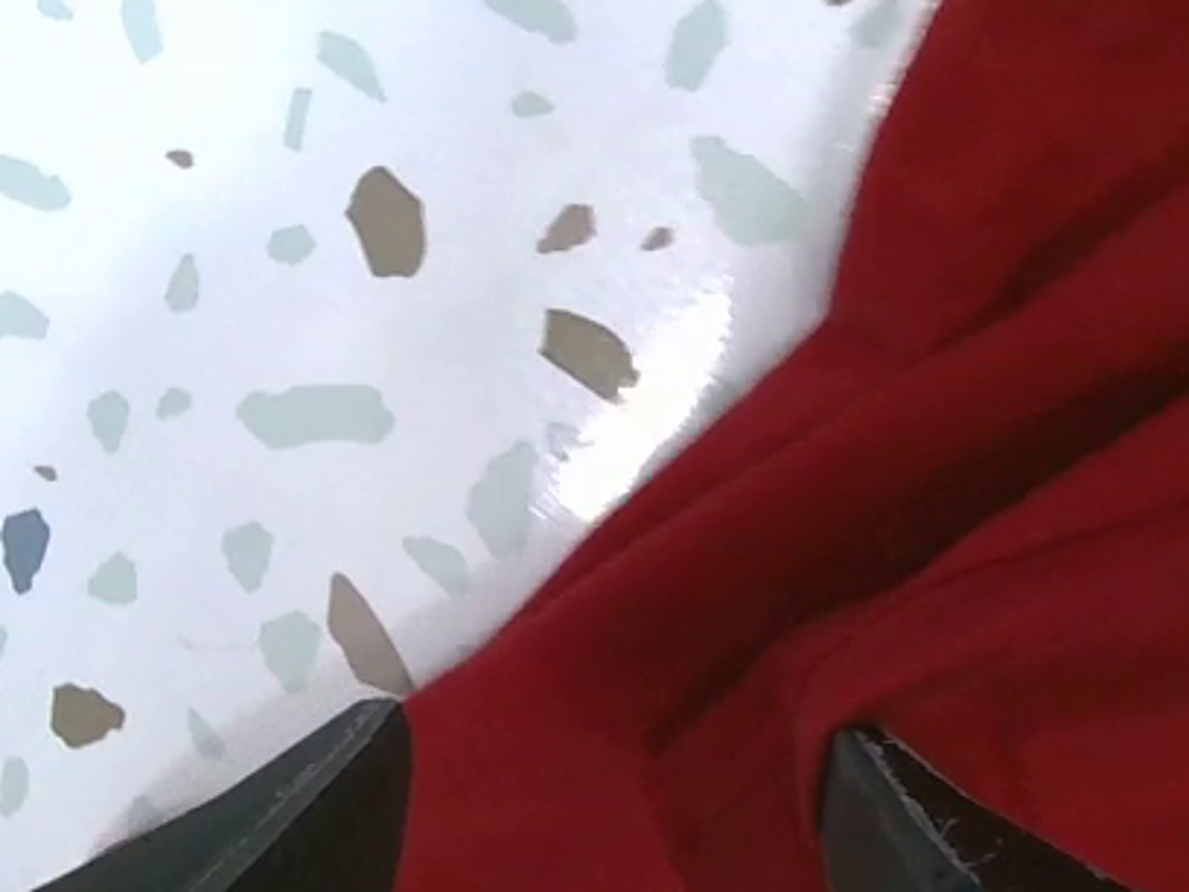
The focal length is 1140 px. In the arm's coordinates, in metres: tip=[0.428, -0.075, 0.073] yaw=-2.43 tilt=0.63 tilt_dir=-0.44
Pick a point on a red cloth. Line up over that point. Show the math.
Red cloth: pixel (1161, 485)
Where the gripper would land: (694, 614)
Offset right in the image: about 0.070 m
Offset up in the image: about 0.027 m
Image right, in the arm's axes = (cos(yaw), sin(yaw)) = (cos(-2.43), sin(-2.43)) = (-0.757, -0.653)
Image up, in the arm's axes = (-sin(yaw), cos(yaw)) = (0.653, -0.757)
Move = offset right * image right + offset up * image up = 0.070 * (-0.757, -0.653) + 0.027 * (0.653, -0.757) = (-0.035, -0.066) m
New position = tip + move = (0.428, -0.075) + (-0.035, -0.066) = (0.393, -0.141) m
Distance to move = sqrt((-0.035)^2 + (-0.066)^2) = 0.075 m
Lined up before moving (within 0.02 m)? 0.075 >= 0.02, so no
